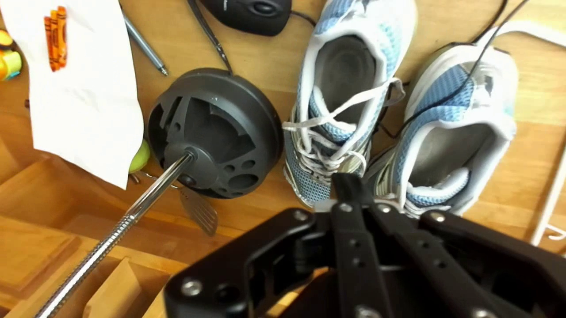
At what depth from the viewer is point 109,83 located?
426mm

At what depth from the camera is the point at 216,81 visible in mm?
367

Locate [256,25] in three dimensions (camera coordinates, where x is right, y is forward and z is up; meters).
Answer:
(-0.029, 0.325, 0.135)

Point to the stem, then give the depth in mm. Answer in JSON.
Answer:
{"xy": [128, 221], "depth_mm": 284}

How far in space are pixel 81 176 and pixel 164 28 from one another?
36.9 centimetres

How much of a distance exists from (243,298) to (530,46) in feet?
1.09

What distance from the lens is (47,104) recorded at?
1.632ft

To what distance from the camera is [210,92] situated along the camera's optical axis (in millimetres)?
355

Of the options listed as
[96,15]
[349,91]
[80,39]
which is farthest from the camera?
[80,39]

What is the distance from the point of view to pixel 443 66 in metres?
0.28

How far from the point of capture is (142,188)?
589mm

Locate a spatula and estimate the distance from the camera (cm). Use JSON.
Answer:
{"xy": [200, 212], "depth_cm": 55.5}

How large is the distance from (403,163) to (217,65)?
0.802 feet

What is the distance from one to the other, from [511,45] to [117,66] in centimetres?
42.8

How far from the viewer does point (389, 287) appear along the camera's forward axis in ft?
0.29

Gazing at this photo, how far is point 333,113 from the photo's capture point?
0.23 metres

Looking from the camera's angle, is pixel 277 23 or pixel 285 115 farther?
pixel 285 115

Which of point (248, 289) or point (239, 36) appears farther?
point (239, 36)

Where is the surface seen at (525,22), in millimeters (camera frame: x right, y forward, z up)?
(202, 274, 117)
